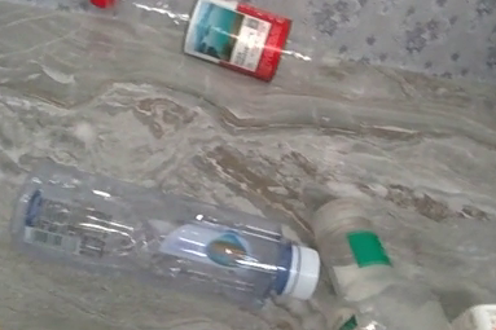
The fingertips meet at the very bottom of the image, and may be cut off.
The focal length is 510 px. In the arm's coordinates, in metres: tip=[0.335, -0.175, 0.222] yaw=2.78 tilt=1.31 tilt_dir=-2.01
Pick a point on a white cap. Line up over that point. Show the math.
White cap: pixel (302, 273)
Going straight down, the gripper lands: below the picture
Error right in the picture ≈ 0.080 m
Error up in the picture ≈ 0.130 m
Picture right, in the arm's axes = (cos(yaw), sin(yaw)) = (cos(2.78), sin(2.78)) = (-0.935, 0.354)
Picture up, in the arm's axes = (-sin(yaw), cos(yaw)) = (-0.354, -0.935)
Move = error right × picture right + error up × picture up = 0.080 × (-0.935, 0.354) + 0.130 × (-0.354, -0.935) = (-0.121, -0.093) m
Target = tip + move = (0.335, -0.175) + (-0.121, -0.093) = (0.214, -0.268) m
Distance to move = √((-0.121)² + (-0.093)²) = 0.153 m
Lined up already (within 0.02 m)? 0.153 ≥ 0.02, so no
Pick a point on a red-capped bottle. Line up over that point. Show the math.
Red-capped bottle: pixel (236, 34)
Going straight down, the gripper lands: below the picture
Error right in the picture ≈ 0.029 m
Error up in the picture ≈ 0.364 m
Picture right, in the arm's axes = (cos(yaw), sin(yaw)) = (cos(2.78), sin(2.78)) = (-0.935, 0.354)
Picture up, in the arm's axes = (-sin(yaw), cos(yaw)) = (-0.354, -0.935)
Move = error right × picture right + error up × picture up = 0.029 × (-0.935, 0.354) + 0.364 × (-0.354, -0.935) = (-0.156, -0.330) m
Target = tip + move = (0.335, -0.175) + (-0.156, -0.330) = (0.179, -0.505) m
Distance to move = √((-0.156)² + (-0.330)²) = 0.365 m
Lined up already (within 0.02 m)? 0.365 ≥ 0.02, so no
